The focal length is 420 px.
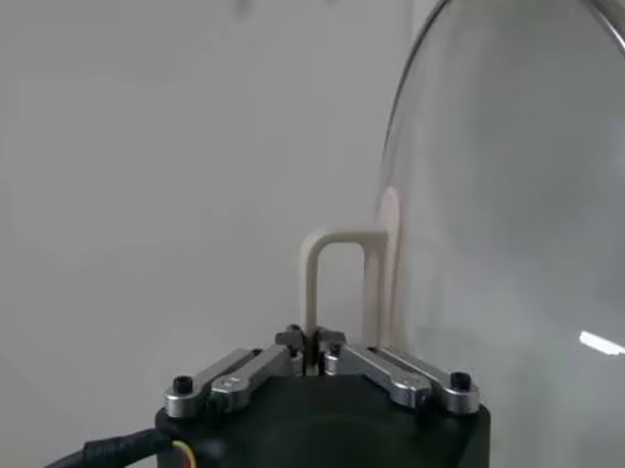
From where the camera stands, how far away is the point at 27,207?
539mm

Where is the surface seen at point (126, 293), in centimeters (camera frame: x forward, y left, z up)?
(56.7, 26.0, -8.2)

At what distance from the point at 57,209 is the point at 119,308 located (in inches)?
6.22

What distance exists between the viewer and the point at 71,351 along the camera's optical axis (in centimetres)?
57.9

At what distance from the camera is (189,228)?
1.822 feet

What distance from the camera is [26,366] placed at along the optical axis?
1.895 ft

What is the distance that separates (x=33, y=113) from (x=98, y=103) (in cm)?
8.9

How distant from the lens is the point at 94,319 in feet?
1.87

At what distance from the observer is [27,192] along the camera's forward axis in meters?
0.54

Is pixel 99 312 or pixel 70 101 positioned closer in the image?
pixel 70 101

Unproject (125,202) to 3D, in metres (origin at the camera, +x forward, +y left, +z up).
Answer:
(0.545, 0.251, 0.042)

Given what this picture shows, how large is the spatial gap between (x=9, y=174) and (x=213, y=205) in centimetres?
27.7

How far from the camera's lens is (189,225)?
0.56 meters

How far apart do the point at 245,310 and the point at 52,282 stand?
0.890ft

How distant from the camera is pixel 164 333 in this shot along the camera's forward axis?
0.58m

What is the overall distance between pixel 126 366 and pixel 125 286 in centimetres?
12.1

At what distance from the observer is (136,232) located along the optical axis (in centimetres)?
55.2

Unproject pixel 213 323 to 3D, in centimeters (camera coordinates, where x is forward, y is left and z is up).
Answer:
(58.1, 14.0, -12.6)

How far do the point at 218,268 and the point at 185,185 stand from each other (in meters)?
0.12
